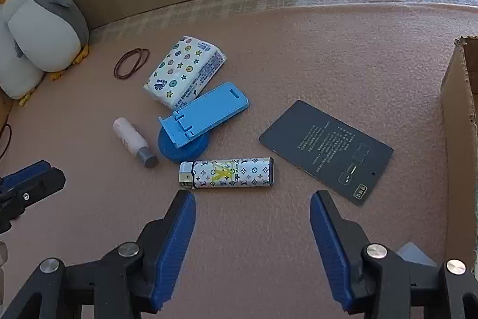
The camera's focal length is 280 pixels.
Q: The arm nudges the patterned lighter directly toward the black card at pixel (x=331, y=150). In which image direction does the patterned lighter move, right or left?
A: Right
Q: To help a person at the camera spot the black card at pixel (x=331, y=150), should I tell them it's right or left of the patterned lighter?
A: Right
